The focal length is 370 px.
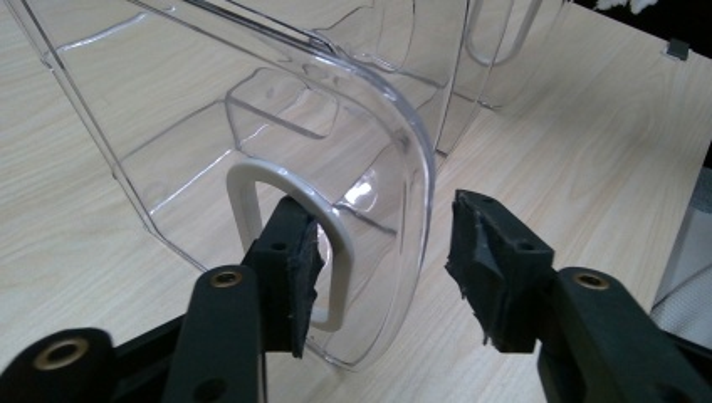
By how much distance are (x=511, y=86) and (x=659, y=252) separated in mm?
176

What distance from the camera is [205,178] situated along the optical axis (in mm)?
225

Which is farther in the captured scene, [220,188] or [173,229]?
[220,188]

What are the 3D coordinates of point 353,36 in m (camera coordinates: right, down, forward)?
(-0.003, -0.166, 0.365)

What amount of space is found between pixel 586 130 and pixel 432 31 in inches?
7.02

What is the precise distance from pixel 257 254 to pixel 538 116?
0.300 meters

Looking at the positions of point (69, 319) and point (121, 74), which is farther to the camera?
point (121, 74)

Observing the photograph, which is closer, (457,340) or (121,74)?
(457,340)

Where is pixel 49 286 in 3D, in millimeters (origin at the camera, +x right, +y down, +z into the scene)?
(-148, 41, 174)

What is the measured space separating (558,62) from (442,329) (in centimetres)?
31.7

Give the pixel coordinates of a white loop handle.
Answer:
(254, 178)

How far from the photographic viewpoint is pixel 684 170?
0.282 m

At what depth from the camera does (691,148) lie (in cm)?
30.1

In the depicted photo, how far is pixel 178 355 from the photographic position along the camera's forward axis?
0.172 feet

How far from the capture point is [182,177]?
224mm

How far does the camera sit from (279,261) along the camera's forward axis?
74 mm

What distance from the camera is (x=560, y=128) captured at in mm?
297

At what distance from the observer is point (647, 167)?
11.01 inches
